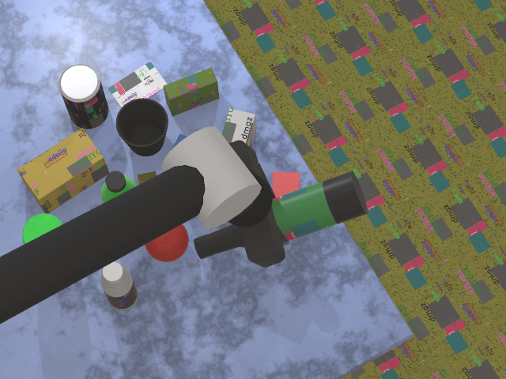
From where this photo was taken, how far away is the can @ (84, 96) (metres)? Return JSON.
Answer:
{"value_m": 2.09}
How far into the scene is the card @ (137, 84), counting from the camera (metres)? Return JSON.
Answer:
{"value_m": 2.23}
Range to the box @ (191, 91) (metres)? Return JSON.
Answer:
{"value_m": 2.15}
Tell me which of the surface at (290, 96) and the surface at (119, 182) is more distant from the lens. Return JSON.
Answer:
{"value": "surface at (290, 96)"}
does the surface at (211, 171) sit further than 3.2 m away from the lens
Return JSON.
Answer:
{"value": false}
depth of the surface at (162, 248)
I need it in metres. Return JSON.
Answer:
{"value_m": 2.07}
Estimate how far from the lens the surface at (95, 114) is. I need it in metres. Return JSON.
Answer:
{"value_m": 2.16}
